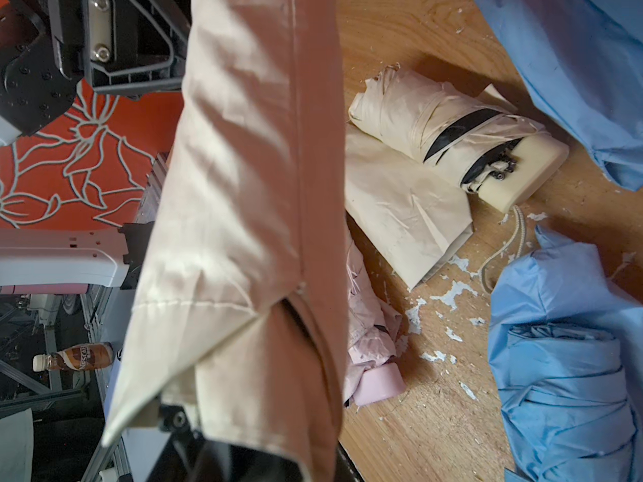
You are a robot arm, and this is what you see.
Prompt: distance between the spot at pixel (113,47) and the spot at pixel (564,17)? I need it in millimeters.
Response: Roughly 290 mm

Prompt: Camera distance of the spot at pixel (113,47)? I need it in millimeters.
Response: Roughly 163 mm

Prompt: Tell me the distance from the camera to the spot at pixel (382,435). I need it in millimeters.
Response: Roughly 350 mm

Prompt: Which is the more distant of the spot at pixel (564,17) and the spot at pixel (141,351)?
Response: The spot at pixel (564,17)

Prompt: Is the gap between the camera and the spot at pixel (193,217) smaller than 32 mm? Answer yes or no.
Response: No

